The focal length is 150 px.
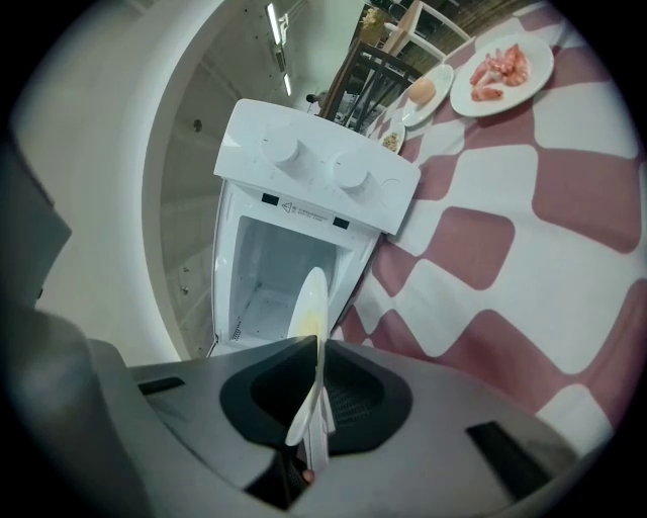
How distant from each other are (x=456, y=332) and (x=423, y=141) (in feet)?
0.889

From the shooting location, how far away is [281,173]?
151mm

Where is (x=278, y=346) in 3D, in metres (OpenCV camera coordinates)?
(-0.026, 0.052, 0.084)

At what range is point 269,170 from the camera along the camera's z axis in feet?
0.485

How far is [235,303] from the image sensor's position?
0.289m

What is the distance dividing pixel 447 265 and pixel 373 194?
0.113m

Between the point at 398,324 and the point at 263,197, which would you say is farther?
the point at 263,197

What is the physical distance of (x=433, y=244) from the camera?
145 mm

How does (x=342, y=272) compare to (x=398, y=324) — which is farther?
(x=342, y=272)

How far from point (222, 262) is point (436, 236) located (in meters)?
0.296

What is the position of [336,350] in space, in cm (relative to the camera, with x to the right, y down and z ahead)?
(0.9, 5.5, 8.6)

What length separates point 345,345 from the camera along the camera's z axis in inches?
3.58

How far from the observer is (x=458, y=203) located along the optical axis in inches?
4.71

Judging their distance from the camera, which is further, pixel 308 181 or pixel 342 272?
pixel 342 272

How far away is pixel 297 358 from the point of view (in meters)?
0.082

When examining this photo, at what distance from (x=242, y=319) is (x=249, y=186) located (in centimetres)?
33.2

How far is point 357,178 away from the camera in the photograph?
0.146m

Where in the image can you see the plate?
[309,299]
